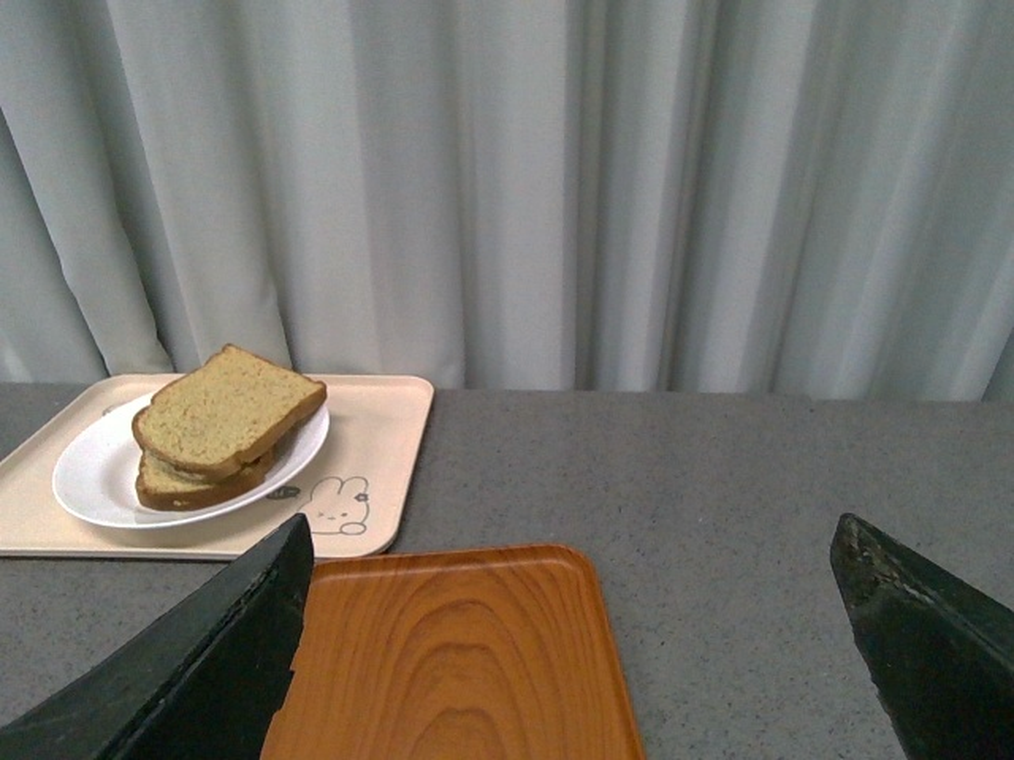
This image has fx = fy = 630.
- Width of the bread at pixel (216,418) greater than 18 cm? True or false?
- false
